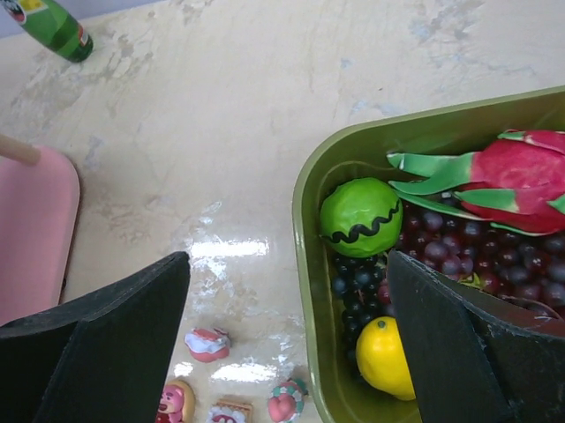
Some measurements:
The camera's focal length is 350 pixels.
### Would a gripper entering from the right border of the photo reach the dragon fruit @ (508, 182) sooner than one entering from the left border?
yes

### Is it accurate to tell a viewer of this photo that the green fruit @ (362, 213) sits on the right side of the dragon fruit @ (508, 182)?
no

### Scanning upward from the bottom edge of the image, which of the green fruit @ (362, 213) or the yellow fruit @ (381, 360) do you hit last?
the green fruit

